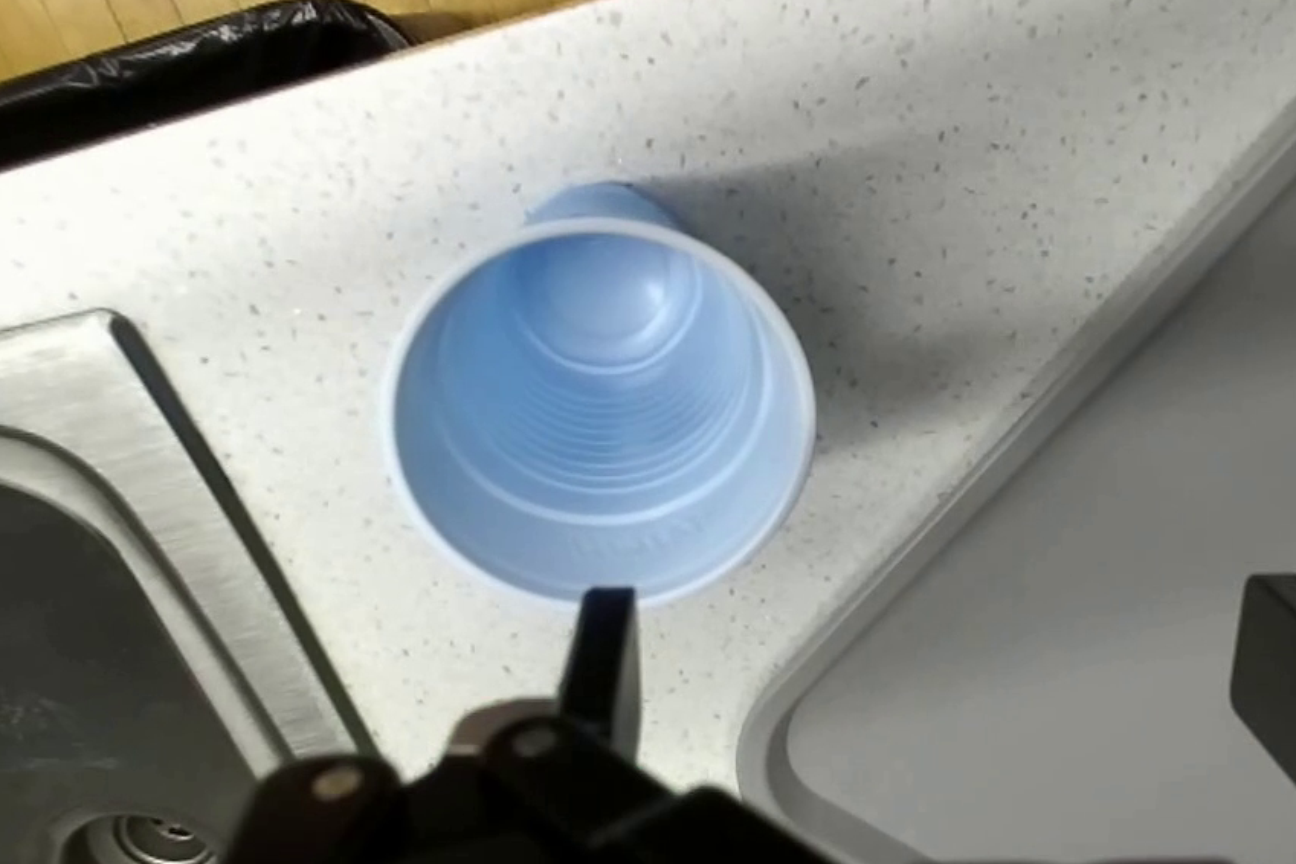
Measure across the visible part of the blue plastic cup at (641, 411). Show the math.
Physical span ≈ 9.1 cm
Edge pixels: (390, 403), (814, 418)
Apparent span = √((814 - 390)² + (418 - 403)²) = 424 px
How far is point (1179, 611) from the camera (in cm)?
41.2
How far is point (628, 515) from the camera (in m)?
0.286
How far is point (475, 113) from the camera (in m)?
0.319
